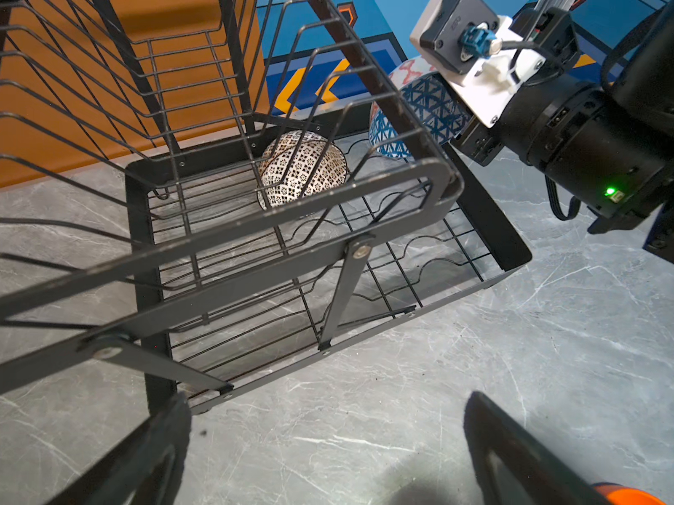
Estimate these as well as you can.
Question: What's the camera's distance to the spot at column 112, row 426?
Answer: Somewhere near 11.1 inches.

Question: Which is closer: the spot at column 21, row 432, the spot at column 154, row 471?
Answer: The spot at column 154, row 471 is closer to the camera.

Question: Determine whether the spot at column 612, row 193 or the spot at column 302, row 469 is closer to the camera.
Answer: The spot at column 612, row 193, by the look of it.

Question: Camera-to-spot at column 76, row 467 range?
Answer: About 10.5 inches.

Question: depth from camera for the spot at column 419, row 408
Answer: About 12.4 inches.

